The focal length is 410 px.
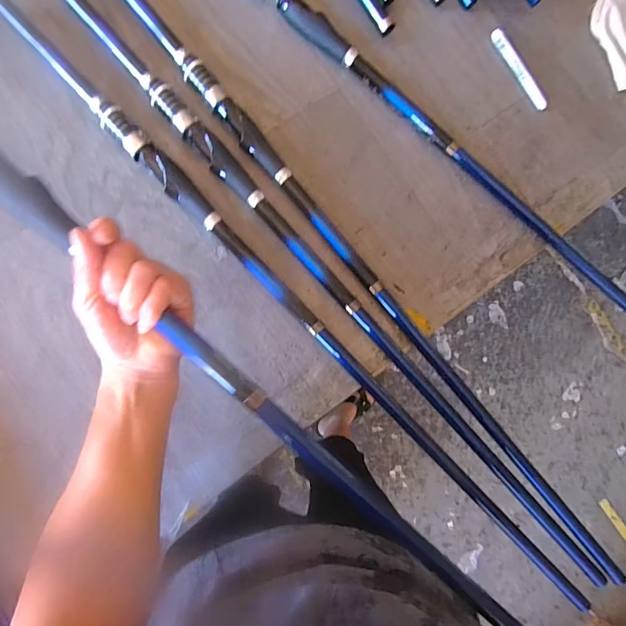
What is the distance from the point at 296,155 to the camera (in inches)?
20.04

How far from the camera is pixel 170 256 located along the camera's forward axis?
460 millimetres

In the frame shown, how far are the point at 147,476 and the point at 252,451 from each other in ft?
0.546

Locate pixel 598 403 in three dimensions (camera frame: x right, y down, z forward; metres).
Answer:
(0.962, 0.311, 1.428)

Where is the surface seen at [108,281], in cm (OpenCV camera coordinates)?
(-14.5, -2.1, 28.3)

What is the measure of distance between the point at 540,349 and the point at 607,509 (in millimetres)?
561

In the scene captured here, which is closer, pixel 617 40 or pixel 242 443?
pixel 242 443

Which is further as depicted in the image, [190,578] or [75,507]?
[190,578]

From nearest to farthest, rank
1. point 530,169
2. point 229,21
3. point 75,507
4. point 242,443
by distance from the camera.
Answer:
point 75,507
point 242,443
point 229,21
point 530,169

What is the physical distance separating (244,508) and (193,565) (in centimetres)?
31.4

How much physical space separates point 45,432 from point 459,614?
0.428 meters

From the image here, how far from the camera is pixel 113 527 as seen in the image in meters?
0.267

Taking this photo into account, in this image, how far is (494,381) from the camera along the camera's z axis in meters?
1.367

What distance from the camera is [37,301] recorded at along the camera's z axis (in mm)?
427

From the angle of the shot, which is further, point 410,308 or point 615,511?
point 615,511

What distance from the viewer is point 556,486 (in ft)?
4.467

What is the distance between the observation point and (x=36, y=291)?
428mm

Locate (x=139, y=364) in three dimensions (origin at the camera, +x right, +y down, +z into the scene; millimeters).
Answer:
(-134, 40, 305)

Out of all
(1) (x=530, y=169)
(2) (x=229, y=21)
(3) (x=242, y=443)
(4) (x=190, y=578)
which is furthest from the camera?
(1) (x=530, y=169)

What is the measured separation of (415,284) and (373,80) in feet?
0.848

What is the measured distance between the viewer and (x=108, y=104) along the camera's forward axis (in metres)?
0.448

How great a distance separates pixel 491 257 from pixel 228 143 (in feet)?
1.153

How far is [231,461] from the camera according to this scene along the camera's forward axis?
1.456 ft
